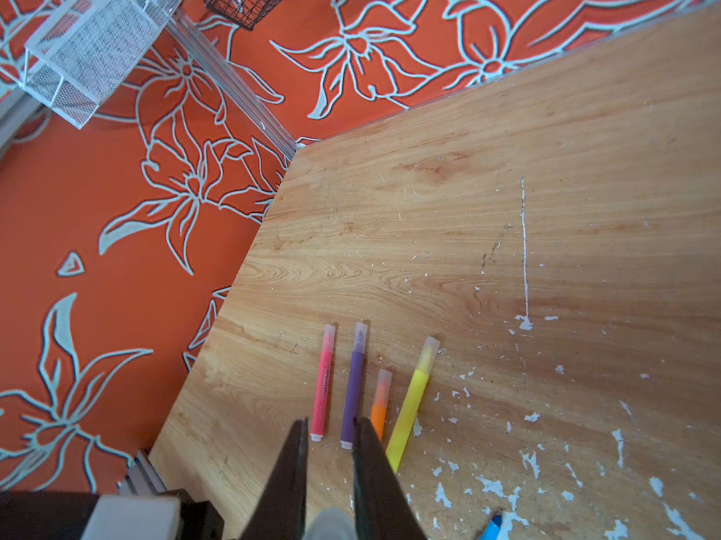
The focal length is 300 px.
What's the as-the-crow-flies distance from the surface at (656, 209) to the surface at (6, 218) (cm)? 80.6 centimeters.
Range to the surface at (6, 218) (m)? 0.408 meters.
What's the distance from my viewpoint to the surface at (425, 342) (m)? 0.340 meters.
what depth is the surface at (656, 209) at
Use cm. 29.3 centimeters.
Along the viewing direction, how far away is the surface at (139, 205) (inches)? 21.4 inches.
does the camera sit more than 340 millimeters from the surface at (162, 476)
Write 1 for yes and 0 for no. 1
